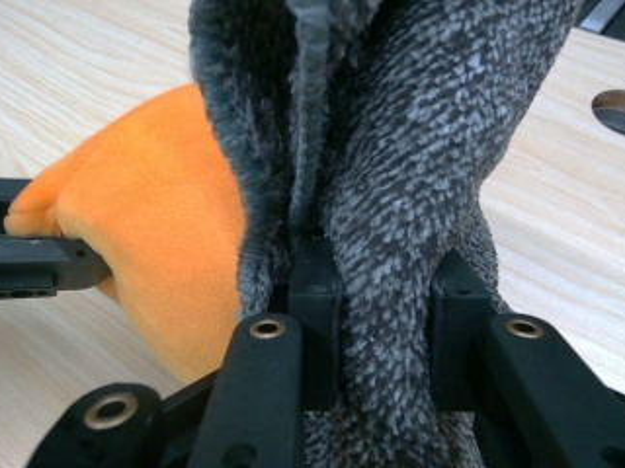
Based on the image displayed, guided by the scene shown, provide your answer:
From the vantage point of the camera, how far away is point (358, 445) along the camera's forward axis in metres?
0.072

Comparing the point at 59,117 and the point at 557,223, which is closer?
the point at 557,223

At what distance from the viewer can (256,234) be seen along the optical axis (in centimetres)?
9.0

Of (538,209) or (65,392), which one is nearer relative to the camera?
(65,392)

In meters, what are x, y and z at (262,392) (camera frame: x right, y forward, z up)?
(-0.006, 0.055, -0.020)

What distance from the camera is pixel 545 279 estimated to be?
0.213m

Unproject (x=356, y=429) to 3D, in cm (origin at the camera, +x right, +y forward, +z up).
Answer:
(0.8, 7.3, -3.4)

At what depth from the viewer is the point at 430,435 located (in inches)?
2.86

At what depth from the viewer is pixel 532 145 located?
265mm

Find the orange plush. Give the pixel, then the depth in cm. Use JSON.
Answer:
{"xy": [155, 195], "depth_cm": 10.6}

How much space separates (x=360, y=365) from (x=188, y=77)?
303mm

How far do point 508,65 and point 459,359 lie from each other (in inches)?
2.03

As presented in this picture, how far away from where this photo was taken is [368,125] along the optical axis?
0.250ft

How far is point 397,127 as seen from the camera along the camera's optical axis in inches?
2.87

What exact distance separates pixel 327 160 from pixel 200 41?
0.100ft

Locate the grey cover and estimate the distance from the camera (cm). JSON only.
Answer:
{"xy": [407, 125], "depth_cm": 7.2}

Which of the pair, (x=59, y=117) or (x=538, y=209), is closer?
(x=538, y=209)

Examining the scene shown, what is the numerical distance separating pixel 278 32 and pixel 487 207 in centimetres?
19.7

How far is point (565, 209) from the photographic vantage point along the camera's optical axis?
0.775 feet
